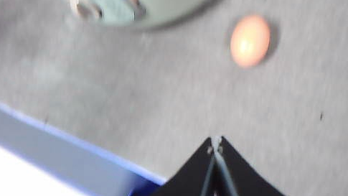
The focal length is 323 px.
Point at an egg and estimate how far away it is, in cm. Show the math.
Location: (250, 41)
Edges: (250, 15), (250, 66)
Span in pixels = 66 − 15 = 51 px
Actual span ≈ 5.8 cm
Distance from the camera = focal length × actual span ÷ span in pixels = 323 × 5.8 ÷ 51 = 36.7 cm
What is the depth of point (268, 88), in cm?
36.5
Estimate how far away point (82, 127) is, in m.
0.411
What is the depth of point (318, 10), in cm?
37.9
